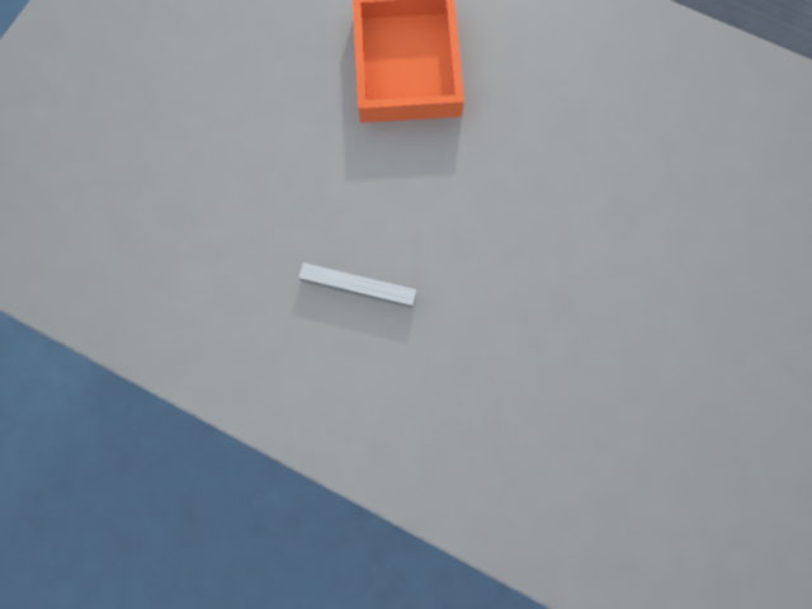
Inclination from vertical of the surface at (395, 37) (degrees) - 90°
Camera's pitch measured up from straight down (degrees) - 14°
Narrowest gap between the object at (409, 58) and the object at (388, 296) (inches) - 5.9 inches
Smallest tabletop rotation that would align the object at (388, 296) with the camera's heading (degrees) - 75°
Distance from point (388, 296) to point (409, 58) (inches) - 9.5 inches
